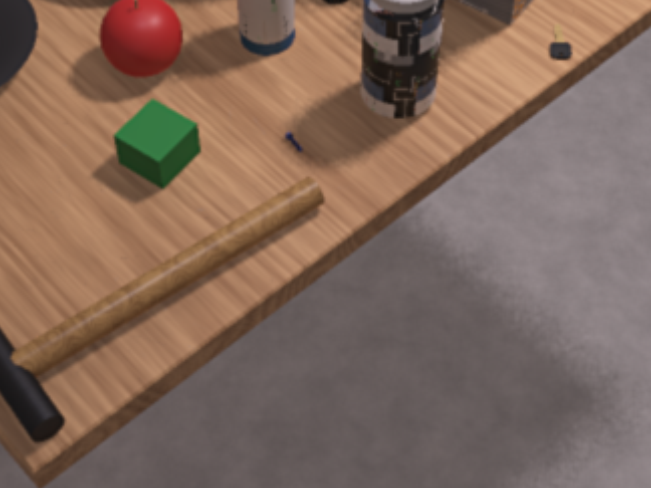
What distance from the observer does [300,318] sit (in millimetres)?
2030

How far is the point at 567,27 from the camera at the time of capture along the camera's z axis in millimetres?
1166

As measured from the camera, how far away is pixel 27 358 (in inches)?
37.13

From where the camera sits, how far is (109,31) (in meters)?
1.092

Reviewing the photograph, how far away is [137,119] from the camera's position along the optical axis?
3.475ft

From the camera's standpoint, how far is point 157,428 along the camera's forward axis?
192.1 centimetres

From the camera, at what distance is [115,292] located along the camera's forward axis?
3.208 ft

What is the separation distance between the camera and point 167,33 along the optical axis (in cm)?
109.4

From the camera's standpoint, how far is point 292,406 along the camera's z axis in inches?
76.46
